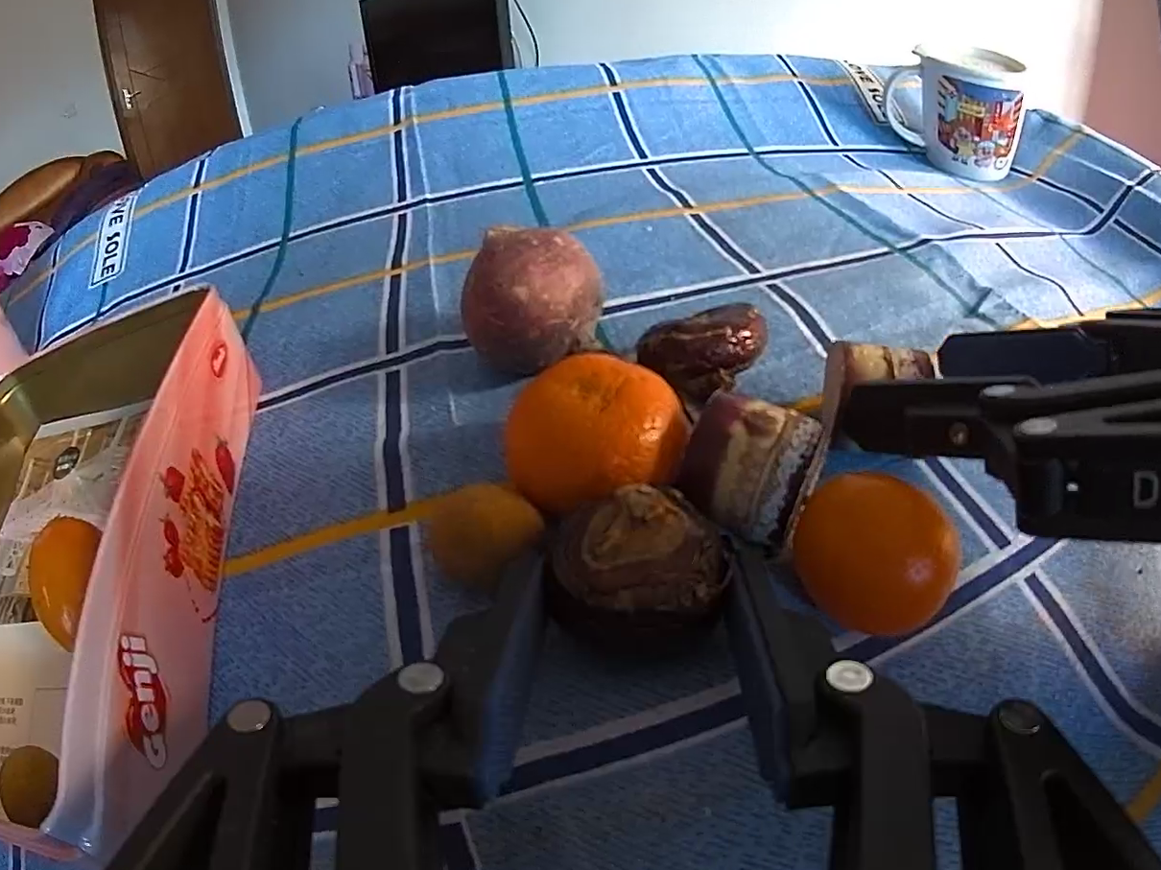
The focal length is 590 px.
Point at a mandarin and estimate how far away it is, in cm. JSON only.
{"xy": [595, 426], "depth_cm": 13.4}
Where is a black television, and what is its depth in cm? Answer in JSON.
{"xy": [440, 28], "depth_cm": 137.9}
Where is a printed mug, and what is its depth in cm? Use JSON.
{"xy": [974, 84], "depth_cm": 31.5}
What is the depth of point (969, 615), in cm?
12.4
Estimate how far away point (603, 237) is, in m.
0.28
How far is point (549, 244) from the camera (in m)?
0.18
